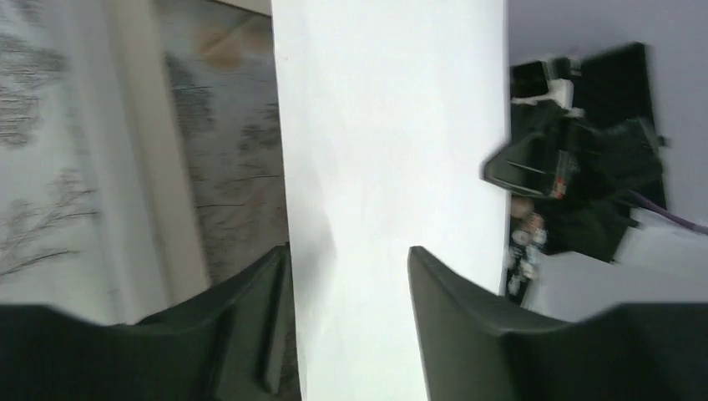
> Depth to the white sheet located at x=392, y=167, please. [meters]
Depth: 0.223 meters.
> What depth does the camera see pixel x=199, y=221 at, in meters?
About 0.247 meters from the camera.
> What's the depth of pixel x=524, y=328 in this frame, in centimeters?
The depth is 5.9 centimeters.
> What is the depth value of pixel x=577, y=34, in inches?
Maybe 23.7 inches.
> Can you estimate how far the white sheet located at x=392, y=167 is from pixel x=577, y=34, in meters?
Approximately 0.580 meters.
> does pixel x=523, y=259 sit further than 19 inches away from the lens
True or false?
true
